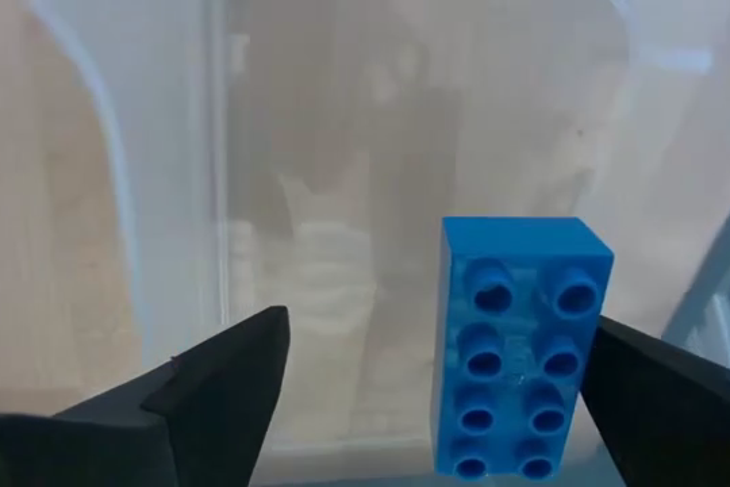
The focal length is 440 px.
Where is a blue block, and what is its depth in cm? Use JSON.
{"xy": [525, 265], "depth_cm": 7.7}
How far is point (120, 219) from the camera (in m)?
0.122
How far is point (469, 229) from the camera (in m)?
0.083
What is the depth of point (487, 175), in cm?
14.3
